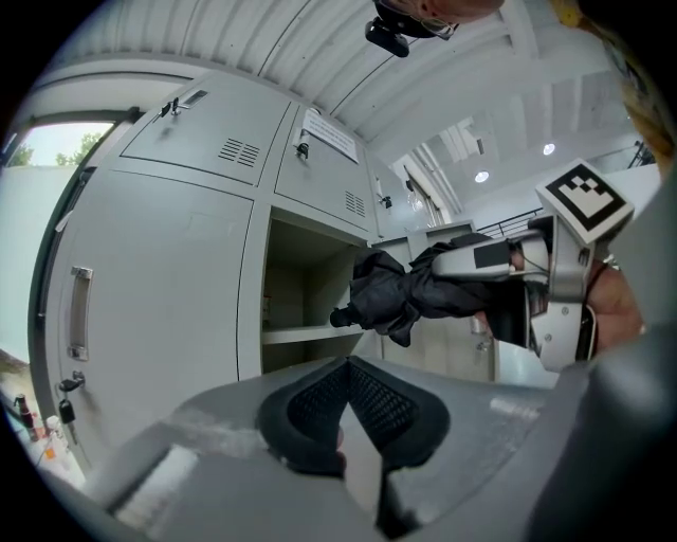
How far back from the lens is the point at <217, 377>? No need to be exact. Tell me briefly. Approximately 146 millimeters.
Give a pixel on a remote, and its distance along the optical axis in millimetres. I can't spot any remote.
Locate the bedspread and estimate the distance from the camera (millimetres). I'd need a view that shows the bedspread, and this one doesn't.
